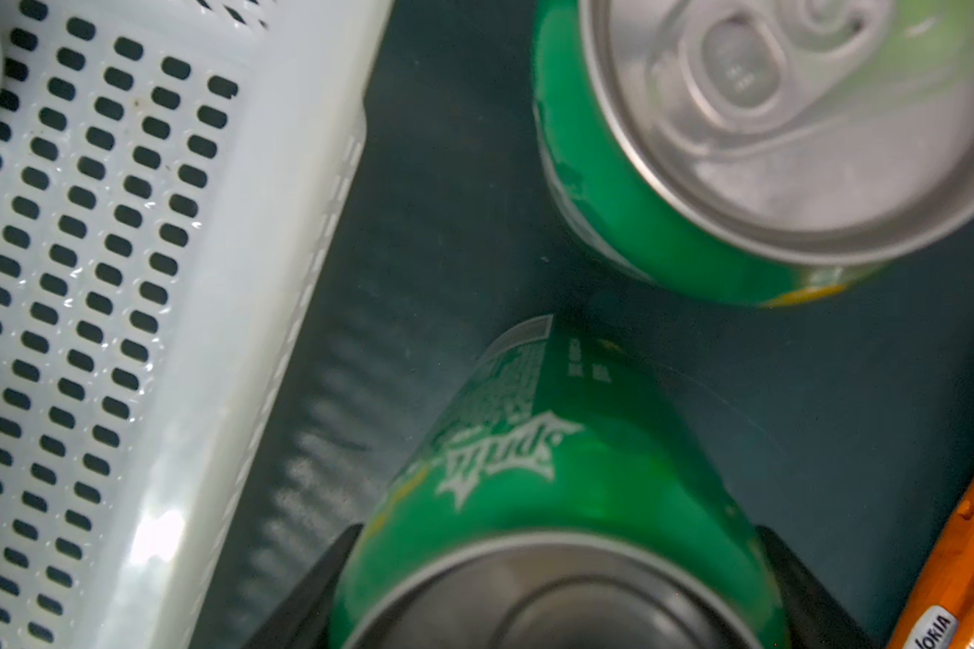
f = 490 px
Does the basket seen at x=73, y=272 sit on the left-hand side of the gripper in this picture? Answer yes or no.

Yes

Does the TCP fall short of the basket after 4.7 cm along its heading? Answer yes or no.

Yes

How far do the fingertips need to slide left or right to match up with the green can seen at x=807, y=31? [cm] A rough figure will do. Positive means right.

3

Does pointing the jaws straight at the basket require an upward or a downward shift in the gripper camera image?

up

